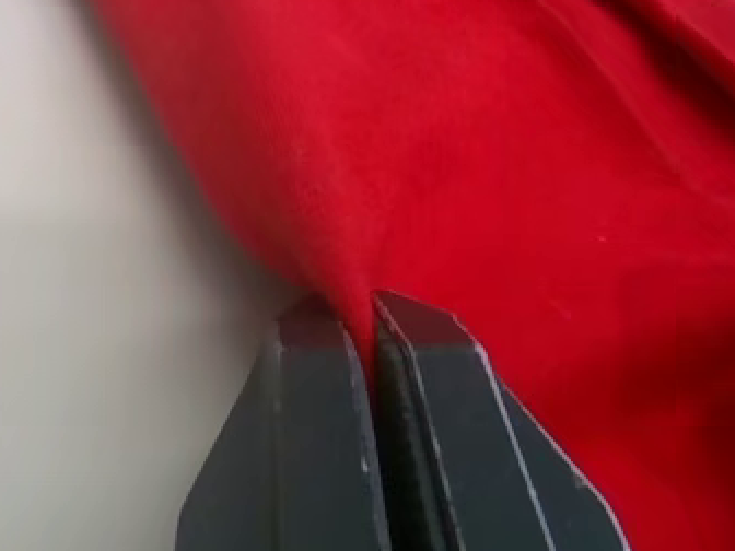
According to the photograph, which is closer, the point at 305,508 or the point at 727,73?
the point at 305,508

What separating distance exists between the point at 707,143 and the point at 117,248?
0.358 feet

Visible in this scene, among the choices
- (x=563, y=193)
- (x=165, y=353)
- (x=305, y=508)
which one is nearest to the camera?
(x=305, y=508)

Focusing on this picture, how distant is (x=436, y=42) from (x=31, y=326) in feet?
0.280

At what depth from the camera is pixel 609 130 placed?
0.496 feet

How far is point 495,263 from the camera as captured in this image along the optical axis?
0.114 meters

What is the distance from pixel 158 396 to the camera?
9.3 centimetres

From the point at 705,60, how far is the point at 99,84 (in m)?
0.117

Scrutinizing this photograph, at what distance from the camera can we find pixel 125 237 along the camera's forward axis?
0.105 metres

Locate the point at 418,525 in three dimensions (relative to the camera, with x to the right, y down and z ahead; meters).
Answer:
(0.003, 0.018, 0.063)

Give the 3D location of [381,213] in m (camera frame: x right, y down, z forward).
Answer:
(0.002, -0.008, 0.109)

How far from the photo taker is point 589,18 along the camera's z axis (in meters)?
0.175

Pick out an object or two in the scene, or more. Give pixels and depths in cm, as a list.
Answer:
- cloth [519, 121]: 14.2 cm

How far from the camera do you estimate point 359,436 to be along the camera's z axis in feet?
0.216

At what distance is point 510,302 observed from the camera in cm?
10.9

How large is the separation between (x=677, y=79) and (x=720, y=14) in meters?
0.024

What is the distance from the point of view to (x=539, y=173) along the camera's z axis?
0.439 ft
